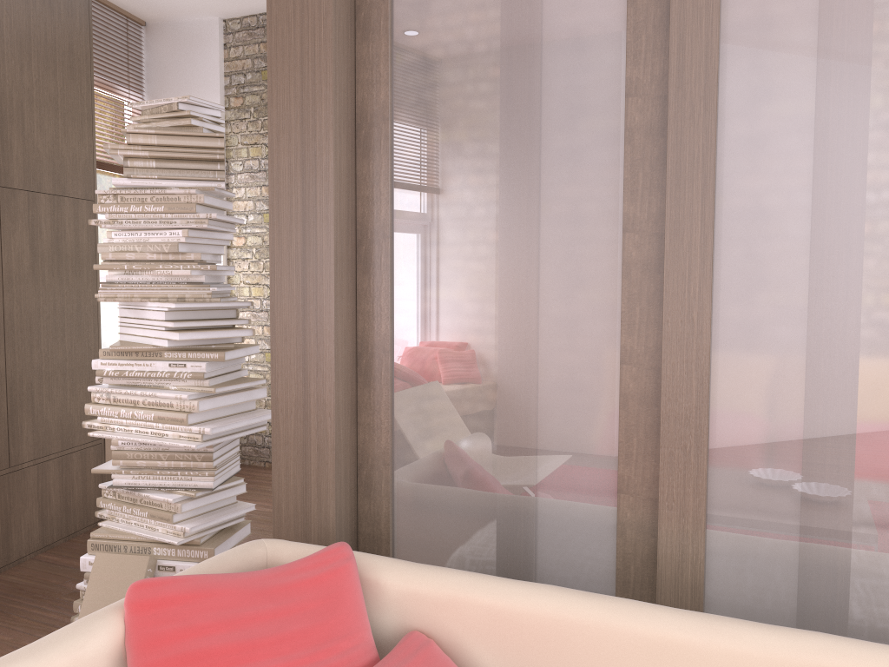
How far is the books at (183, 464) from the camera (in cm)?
310.4
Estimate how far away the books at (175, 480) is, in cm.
309.0
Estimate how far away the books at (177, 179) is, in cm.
304.7
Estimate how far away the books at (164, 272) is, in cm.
308.3
